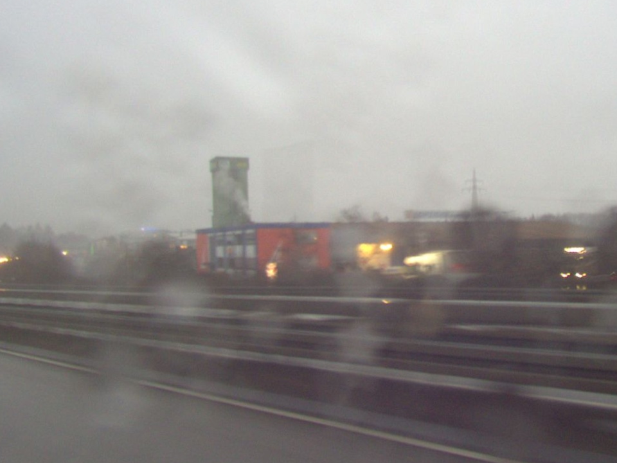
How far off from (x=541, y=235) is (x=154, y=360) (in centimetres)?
2172

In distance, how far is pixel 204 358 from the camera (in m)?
10.7

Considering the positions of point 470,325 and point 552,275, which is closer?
point 470,325

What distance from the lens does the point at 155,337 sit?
36.6 ft

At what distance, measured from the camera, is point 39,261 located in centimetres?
6584

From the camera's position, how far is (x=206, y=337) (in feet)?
32.6

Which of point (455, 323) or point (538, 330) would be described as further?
point (455, 323)

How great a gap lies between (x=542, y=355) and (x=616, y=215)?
4133 cm

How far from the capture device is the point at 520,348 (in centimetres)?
621

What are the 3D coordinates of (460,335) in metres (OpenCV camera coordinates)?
(1.75, 1.17, 7.17)

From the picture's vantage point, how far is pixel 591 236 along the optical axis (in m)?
43.4

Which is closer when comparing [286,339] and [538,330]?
[538,330]

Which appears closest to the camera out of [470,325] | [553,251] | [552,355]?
[552,355]

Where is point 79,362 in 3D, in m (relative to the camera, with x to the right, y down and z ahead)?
(-3.90, 2.22, 11.66)

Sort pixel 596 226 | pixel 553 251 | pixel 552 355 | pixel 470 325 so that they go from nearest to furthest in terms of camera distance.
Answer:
1. pixel 552 355
2. pixel 470 325
3. pixel 553 251
4. pixel 596 226

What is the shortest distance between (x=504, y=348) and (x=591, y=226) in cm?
4158

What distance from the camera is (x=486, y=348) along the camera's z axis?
6325 millimetres

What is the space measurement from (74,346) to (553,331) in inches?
448

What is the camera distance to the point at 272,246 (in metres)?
79.1

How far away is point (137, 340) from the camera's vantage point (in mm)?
11524

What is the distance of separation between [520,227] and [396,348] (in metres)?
45.6

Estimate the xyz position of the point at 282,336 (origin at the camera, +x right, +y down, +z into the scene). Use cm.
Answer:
(-32, 134, 841)

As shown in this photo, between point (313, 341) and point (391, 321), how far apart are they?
1012mm
